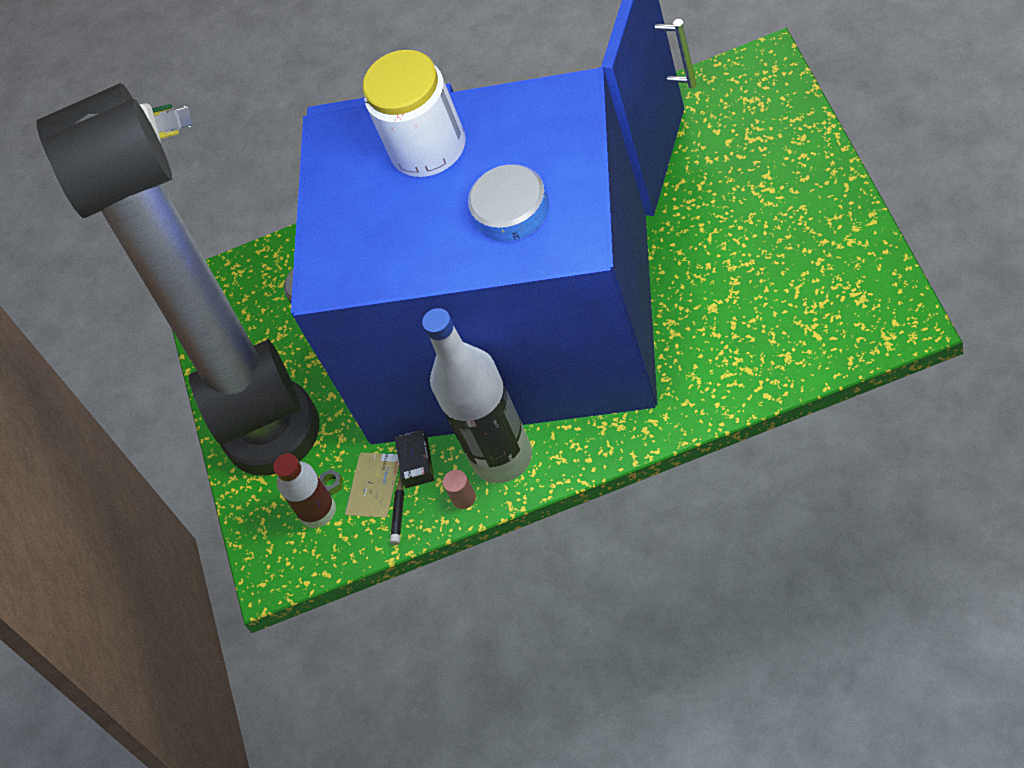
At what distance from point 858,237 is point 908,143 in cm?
92.3

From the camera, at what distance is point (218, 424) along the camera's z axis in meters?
2.19

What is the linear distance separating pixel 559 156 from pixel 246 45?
170.3 centimetres

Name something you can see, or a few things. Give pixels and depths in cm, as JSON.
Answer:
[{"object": "jar", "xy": [413, 113], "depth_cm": 199.5}, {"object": "can", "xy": [508, 202], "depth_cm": 199.5}]

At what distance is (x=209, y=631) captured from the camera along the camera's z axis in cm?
289.0

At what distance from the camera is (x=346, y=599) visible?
2917 mm

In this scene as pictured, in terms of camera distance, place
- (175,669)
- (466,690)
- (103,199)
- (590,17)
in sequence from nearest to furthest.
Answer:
(103,199)
(175,669)
(466,690)
(590,17)

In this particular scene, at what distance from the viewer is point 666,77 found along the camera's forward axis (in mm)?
2327

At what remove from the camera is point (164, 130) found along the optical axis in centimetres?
226.2

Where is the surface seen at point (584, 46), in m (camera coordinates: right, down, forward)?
(0.134, -0.623, 3.404)

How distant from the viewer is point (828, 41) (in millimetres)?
3277

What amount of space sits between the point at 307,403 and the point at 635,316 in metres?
0.44

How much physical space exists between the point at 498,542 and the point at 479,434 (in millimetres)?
829

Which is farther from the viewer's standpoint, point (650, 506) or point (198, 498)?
point (198, 498)

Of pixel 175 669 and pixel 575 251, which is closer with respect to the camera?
pixel 575 251

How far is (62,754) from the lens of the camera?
2890mm

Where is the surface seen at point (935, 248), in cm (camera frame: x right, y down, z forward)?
(69.0, -22.1, 300.2)

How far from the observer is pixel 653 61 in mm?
2263
